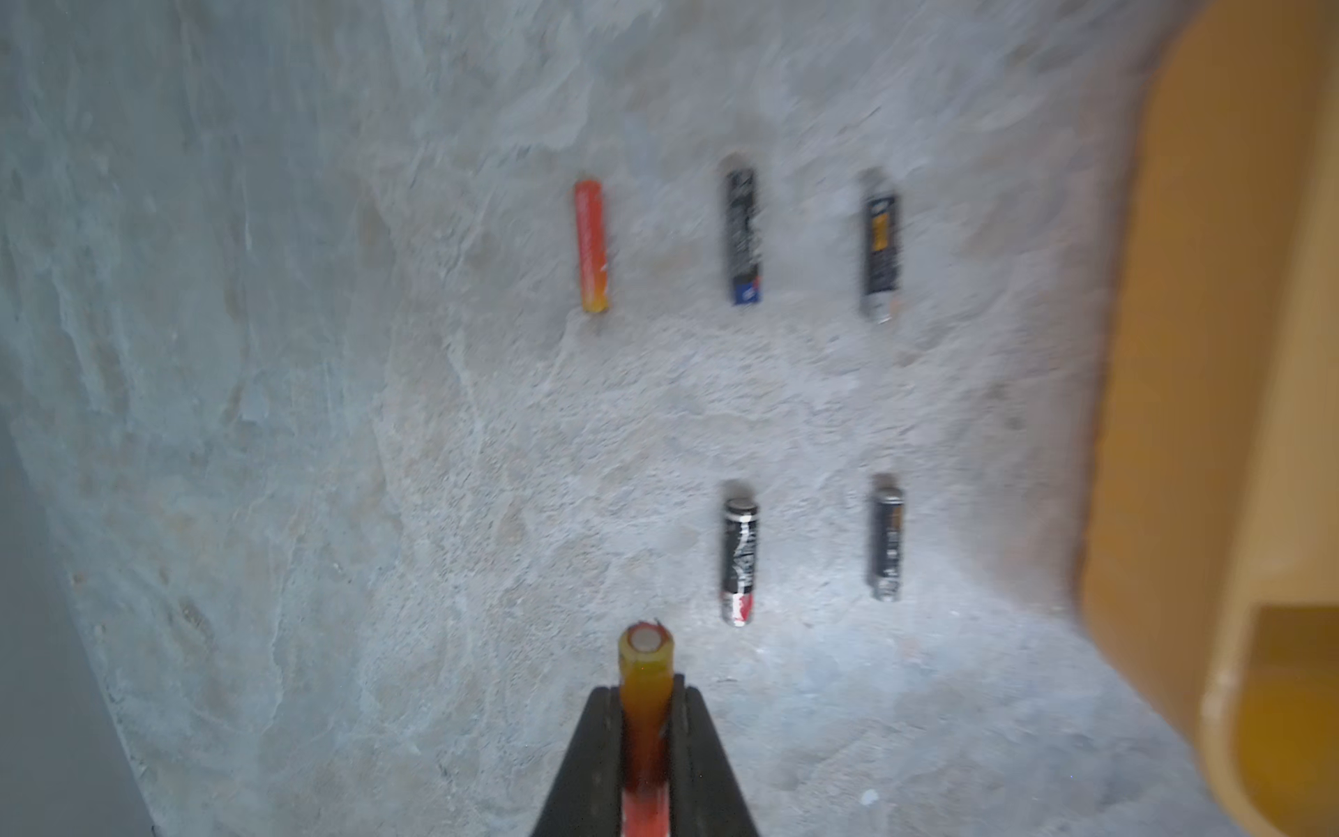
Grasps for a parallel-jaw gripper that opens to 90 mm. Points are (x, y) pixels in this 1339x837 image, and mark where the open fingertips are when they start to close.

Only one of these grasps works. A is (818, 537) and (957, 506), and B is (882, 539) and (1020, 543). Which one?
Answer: A

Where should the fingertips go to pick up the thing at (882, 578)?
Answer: [[817, 551], [954, 533]]

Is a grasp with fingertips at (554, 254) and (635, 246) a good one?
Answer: Yes

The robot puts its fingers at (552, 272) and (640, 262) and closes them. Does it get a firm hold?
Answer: Yes

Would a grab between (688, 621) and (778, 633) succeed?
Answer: No

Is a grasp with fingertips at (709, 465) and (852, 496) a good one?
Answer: No

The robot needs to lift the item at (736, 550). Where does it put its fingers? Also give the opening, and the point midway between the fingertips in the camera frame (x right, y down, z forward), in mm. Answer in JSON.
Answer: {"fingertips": [[703, 538], [778, 557]], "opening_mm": 31, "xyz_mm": [36, 44, 193]}

